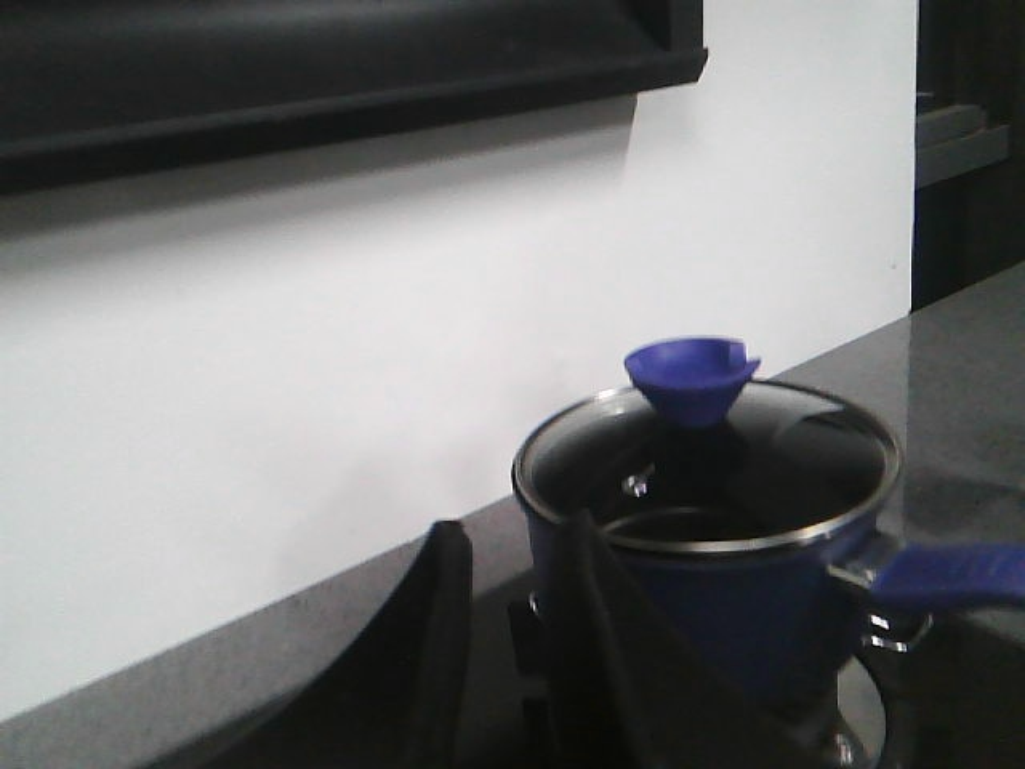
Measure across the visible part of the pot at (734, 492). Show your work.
True size: about 19.9 cm
Opposite edges: (531, 436), (968, 608)
Size in the image = sqrt((968 - 531)^2 + (608 - 436)^2) = 470 px
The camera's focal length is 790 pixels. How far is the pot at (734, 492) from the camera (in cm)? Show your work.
Distance from the camera = focal length * true size / size in the image = 790 * 19.9 / 470 = 33.4 cm
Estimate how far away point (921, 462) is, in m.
0.615
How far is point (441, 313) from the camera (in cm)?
55.6
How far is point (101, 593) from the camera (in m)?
0.472
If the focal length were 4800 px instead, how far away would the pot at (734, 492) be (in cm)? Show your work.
Distance from the camera = focal length * true size / size in the image = 4800 * 19.9 / 470 = 203.2 cm
